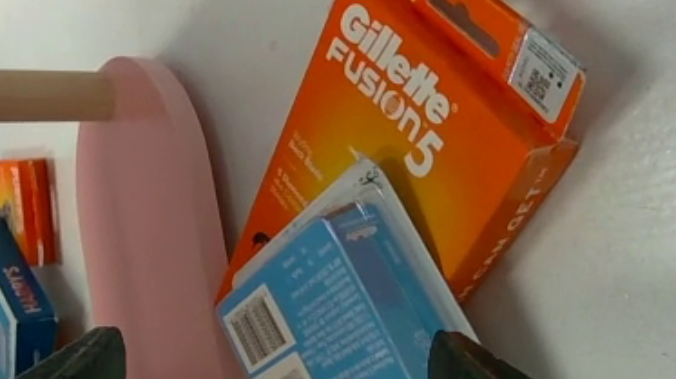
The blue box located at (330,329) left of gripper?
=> No.
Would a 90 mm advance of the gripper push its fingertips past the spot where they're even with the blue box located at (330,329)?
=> Yes.
